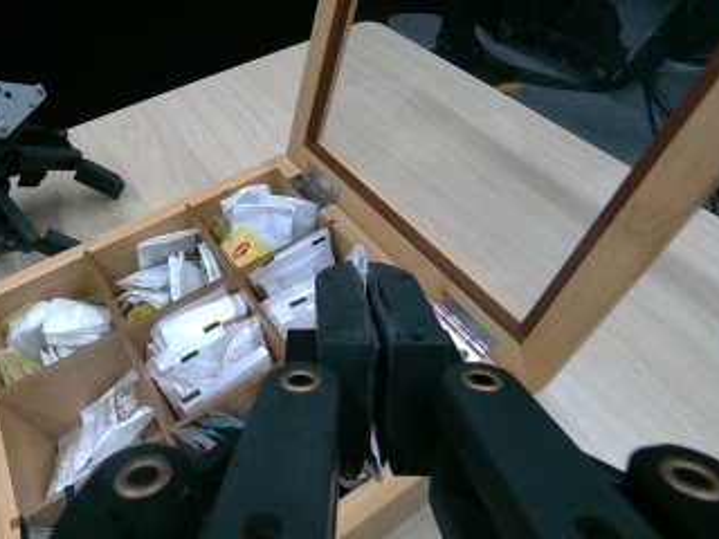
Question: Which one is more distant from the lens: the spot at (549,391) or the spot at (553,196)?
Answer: It would be the spot at (549,391).

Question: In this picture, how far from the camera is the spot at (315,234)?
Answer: It's about 11.7 inches away.

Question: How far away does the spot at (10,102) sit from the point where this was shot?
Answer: That's 12.3 inches.

